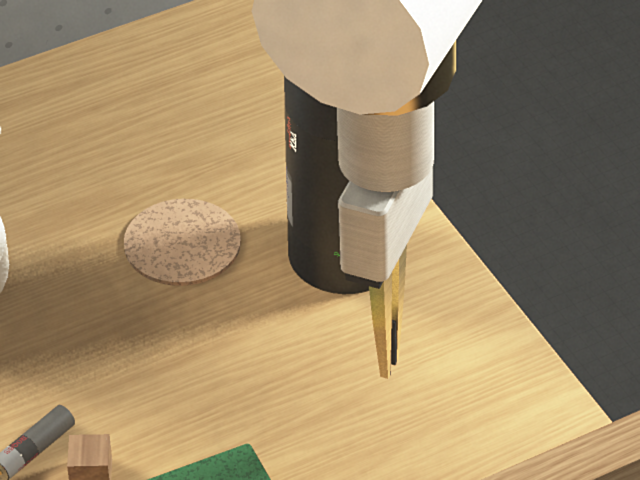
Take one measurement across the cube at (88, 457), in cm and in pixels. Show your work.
True size ≈ 2.9 cm
Endpoints: (68, 457), (111, 457)
Size in pixels = 111 - 68 = 43 px
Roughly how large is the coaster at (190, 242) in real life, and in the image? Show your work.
True size ≈ 8.7 cm
Endpoints: (124, 242), (240, 242)
Size in pixels = 240 - 124 = 116 px
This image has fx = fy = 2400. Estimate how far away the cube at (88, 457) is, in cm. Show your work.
Distance = focal length × true size / size in pixels = 2400 × 2.9 / 43 = 161.9 cm
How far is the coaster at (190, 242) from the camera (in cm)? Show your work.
Distance = focal length × true size / size in pixels = 2400 × 8.7 / 116 = 180.0 cm
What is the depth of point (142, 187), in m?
1.855
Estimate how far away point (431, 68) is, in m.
1.340
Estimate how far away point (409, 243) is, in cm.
181.1
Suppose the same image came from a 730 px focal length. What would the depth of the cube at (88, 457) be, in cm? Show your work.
Distance = focal length × true size / size in pixels = 730 × 2.9 / 43 = 49.2 cm
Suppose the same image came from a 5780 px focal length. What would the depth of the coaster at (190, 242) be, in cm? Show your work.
Distance = focal length × true size / size in pixels = 5780 × 8.7 / 116 = 433.5 cm
